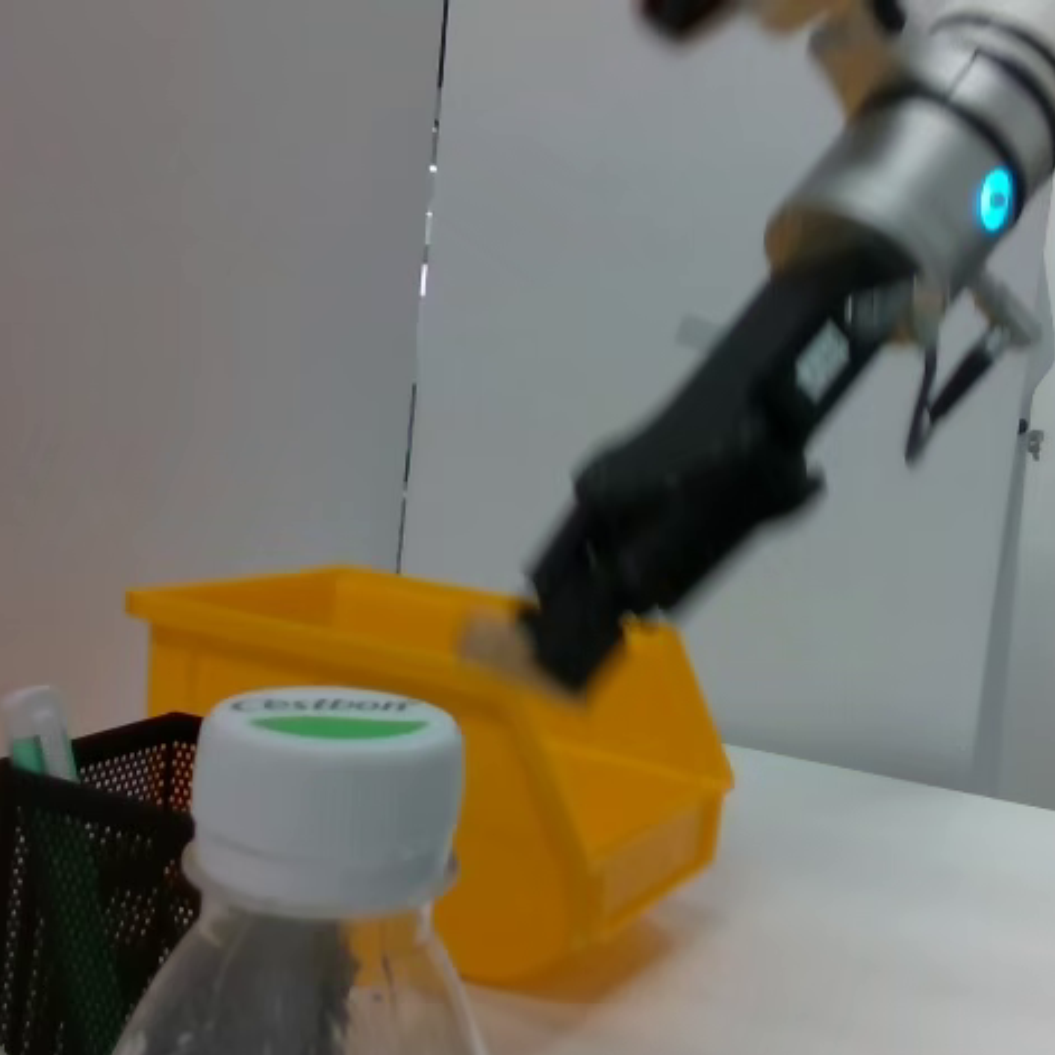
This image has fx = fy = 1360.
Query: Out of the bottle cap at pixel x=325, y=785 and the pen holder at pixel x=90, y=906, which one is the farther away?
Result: The pen holder
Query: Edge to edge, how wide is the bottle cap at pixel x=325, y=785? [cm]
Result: 3.1 centimetres
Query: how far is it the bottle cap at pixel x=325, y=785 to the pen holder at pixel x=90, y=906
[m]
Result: 0.224 metres
